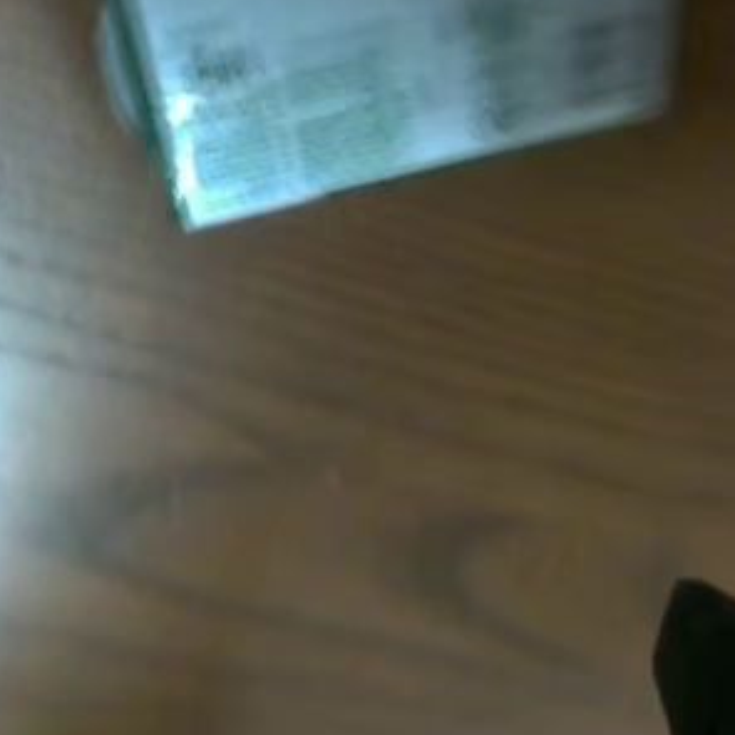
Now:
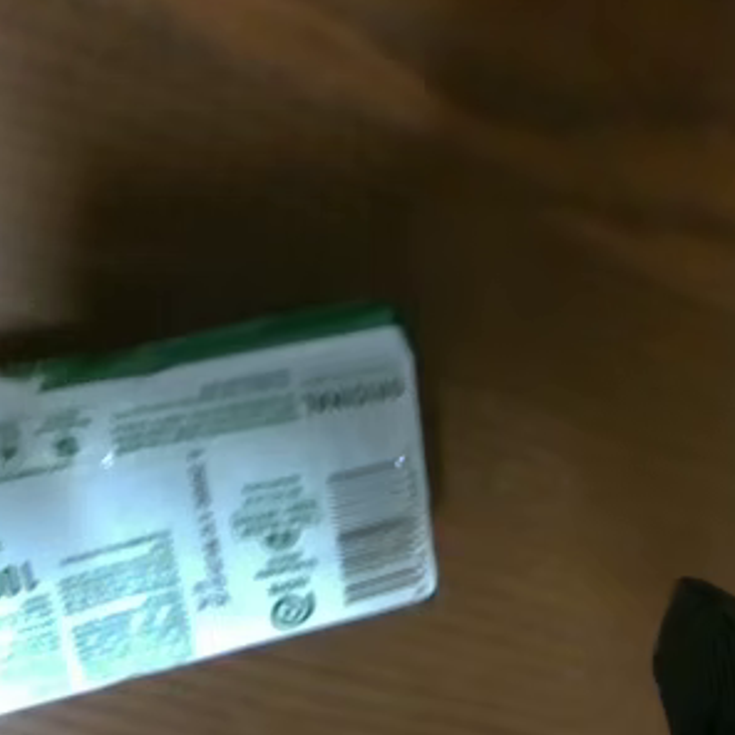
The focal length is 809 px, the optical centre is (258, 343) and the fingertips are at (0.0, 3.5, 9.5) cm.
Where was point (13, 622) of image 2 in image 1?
[240, 110]
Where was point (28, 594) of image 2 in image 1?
[255, 80]
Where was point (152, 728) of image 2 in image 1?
[335, 278]
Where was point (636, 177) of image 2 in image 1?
out of view
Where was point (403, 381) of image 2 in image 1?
out of view
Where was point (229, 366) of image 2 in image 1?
out of view
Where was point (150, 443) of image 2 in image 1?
out of view
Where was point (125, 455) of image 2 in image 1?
out of view
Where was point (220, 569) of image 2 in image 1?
[448, 65]
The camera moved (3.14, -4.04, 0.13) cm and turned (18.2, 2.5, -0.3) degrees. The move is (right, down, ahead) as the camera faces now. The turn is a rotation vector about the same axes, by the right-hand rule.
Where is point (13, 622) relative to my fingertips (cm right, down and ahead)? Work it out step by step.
Match in image 1: (240, 110)
Lens distortion: small
With the camera's turn undone = (240, 110) rotated by (-18.2, -2.5, 0.3) degrees = (206, 373)
Parallax in y = 373 - 622 = -249 px
Pixels from centre = 373 - 343 = 30 px
Depth = (focal length × move down - pixels from centre × move ahead) / parallax = (809 × (-4.04) - 30 × 0.13) / (-249) = (-3268.36 - 3.9) / (-249) = -3272.26 / (-249) = 13.1 cm
Right of the camera = (x - centre x) × depth / focal length = (13 - 258) × 13.1 / 809 = -4.0 cm
Down from the camera = (y - centre y) × depth / focal length = (622 - 343) × 13.1 / 809 = 4.5 cm
From the fingertips = (right, down, depth) - fingertips = (-4.0, 4.5, 13.1) - (0.0, 3.5, 9.5) = (-4.0, 1.0, 3.6) cm
Would closing now pinch that exact spot? no
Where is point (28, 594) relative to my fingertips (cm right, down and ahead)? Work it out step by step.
Match in image 1: (255, 80)
Lens distortion: small
With the camera's turn undone = (255, 80) rotated by (-18.2, -2.5, 0.3) degrees = (221, 346)
Parallax in y = 346 - 594 = -248 px
Pixels from centre = 346 - 343 = 3 px
Depth = (focal length × move down - pixels from centre × move ahead) / parallax = (809 × (-4.04) - 3 × 0.13) / (-248) = (-3268.36 - 0.39) / (-248) = -3268.75 / (-248) = 13.2 cm
Right of the camera = (x - centre x) × depth / focal length = (28 - 258) × 13.2 / 809 = -3.8 cm
Down from the camera = (y - centre y) × depth / focal length = (594 - 343) × 13.2 / 809 = 4.1 cm
From the fingertips = (right, down, depth) - fingertips = (-3.8, 4.1, 13.2) - (0.0, 3.5, 9.5) = (-3.8, 0.6, 3.7) cm
Would closing now pinch that exact spot? no
